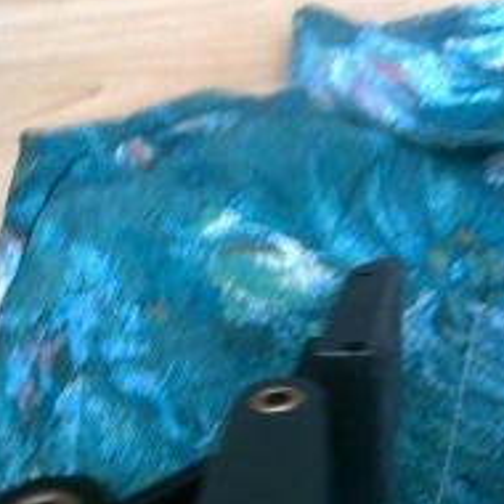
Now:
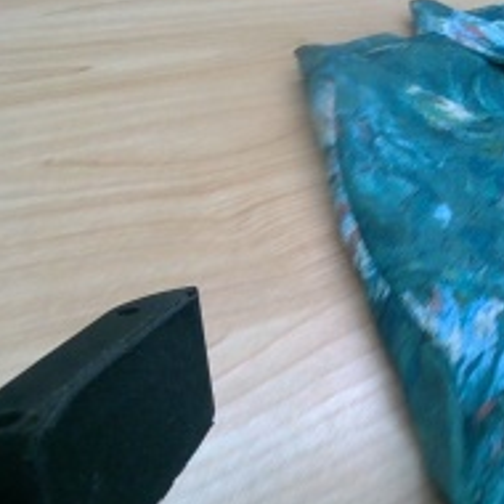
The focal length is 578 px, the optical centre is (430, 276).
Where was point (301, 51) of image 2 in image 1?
[22, 145]
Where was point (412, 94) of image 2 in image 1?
[214, 236]
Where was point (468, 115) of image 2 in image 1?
[321, 276]
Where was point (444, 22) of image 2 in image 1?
[336, 58]
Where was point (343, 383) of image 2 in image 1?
out of view
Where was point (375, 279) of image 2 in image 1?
out of view
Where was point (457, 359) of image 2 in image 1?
out of view
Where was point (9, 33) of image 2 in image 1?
out of view
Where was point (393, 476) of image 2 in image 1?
out of view
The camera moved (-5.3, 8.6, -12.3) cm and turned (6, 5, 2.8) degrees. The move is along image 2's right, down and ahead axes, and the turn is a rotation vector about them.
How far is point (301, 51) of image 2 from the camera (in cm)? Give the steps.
Match in image 1: (22, 145)
Lens distortion: too large to triangulate
Depth by eye ≈ 25.1 cm
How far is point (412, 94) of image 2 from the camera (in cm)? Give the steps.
Match in image 1: (214, 236)
Lens distortion: small
With the camera's turn undone = (214, 236) rotated by (-6, -5, -2.8) degrees = (154, 309)
Disparity in x = 154 - 412 = -258 px
Pixels from centre = 154 - 430 = -276 px
Depth = (focal length × move right - pixels from centre × move ahead) / disparity = (578 × (-5.3) - (-276) × (-12.3)) / (-258) = (-3063.4 - 3394.8) / (-258) = -6458.2 / (-258) = 25.0 cm
